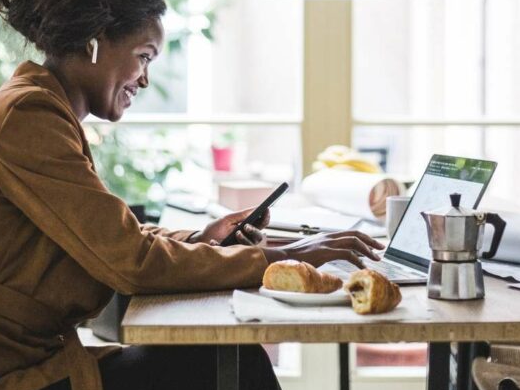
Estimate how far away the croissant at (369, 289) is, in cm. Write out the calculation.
Edge pixels: (344, 288), (400, 289)
True size ≈ 8.9 cm
Size in the image = sqrt((400 - 344)^2 + (289 - 288)^2) = 56 px
Focal length ≈ 1130 px
Distance from the camera = focal length * true size / size in the image = 1130 * 8.9 / 56 = 179.6 cm
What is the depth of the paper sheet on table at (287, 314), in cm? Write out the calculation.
Edge pixels: (230, 306), (430, 310)
True size ≈ 31.8 cm
Size in the image = sqrt((430 - 230)^2 + (310 - 306)^2) = 200 px
Distance from the camera = focal length * true size / size in the image = 1130 * 31.8 / 200 = 179.7 cm
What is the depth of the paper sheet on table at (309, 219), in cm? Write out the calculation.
Edge pixels: (270, 216), (361, 221)
True size ≈ 22.9 cm
Size in the image = sqrt((361 - 270)^2 + (221 - 216)^2) = 91 px
Distance from the camera = focal length * true size / size in the image = 1130 * 22.9 / 91 = 284.4 cm
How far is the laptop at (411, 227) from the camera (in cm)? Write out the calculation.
Edge pixels: (459, 157), (343, 278)
True size ≈ 34.4 cm
Size in the image = sqrt((459 - 343)^2 + (278 - 157)^2) = 168 px
Distance from the camera = focal length * true size / size in the image = 1130 * 34.4 / 168 = 231.4 cm
